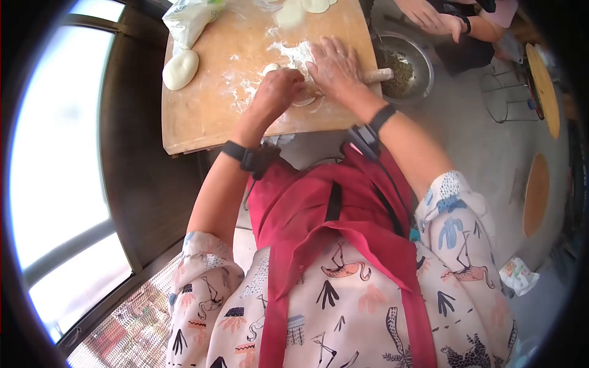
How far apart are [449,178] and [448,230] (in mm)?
68

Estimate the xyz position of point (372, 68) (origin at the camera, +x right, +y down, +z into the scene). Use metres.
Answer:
(0.162, -0.261, 0.331)

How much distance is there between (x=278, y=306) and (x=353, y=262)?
0.322 feet

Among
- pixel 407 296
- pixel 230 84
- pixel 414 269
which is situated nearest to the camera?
pixel 407 296

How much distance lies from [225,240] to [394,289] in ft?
0.84

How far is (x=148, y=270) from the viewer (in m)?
0.51

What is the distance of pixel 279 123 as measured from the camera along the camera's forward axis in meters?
0.39

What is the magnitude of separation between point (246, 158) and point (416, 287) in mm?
279

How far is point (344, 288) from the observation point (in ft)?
0.58

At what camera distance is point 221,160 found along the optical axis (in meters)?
0.27

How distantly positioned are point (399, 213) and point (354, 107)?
24.4 cm

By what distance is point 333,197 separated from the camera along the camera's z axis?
1.234 feet

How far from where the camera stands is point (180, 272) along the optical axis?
0.19 m

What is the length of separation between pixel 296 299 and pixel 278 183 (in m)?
0.35

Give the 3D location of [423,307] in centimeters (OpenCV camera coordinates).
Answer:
(11.9, 11.5, 12.2)

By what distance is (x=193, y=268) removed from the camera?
7.61 inches

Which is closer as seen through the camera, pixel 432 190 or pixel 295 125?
pixel 432 190

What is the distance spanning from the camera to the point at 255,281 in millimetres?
205

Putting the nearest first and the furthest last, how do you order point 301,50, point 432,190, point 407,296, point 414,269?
point 407,296
point 414,269
point 432,190
point 301,50

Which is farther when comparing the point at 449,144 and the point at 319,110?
the point at 449,144

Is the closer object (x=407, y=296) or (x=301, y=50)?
(x=407, y=296)

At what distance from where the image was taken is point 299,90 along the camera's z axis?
0.34m

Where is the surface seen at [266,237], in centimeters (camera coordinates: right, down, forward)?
(-7.4, 11.6, 41.6)
